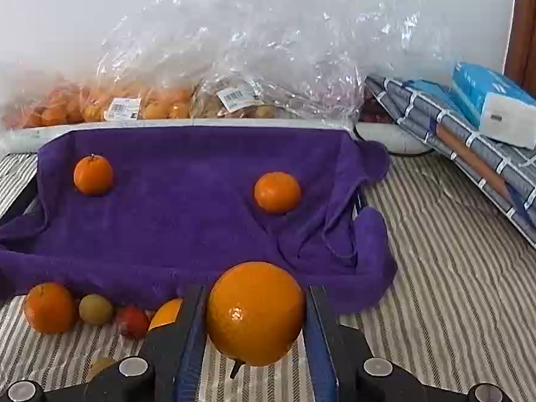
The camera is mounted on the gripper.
- Hit the yellowish fruit at pixel 95,307 sideways toward the farthest side edge of the frame. Which way is that, left or right?
- right
- Sorting the yellowish fruit at pixel 95,307 and the large orange at pixel 256,304 by pixel x in ascending order, which comes first, the large orange at pixel 256,304 or the yellowish fruit at pixel 95,307?
- the yellowish fruit
- Suppose a depth sensor read the large orange at pixel 256,304 as exactly as far away as the yellowish fruit at pixel 95,307, and the reading for the yellowish fruit at pixel 95,307 was accurate. Was the reading for the large orange at pixel 256,304 too high or too low?
- too high
- If I add a logo on one half, which half makes it overlap the part of the grey-and-white striped quilted cover at pixel 471,309, left or right?
- right
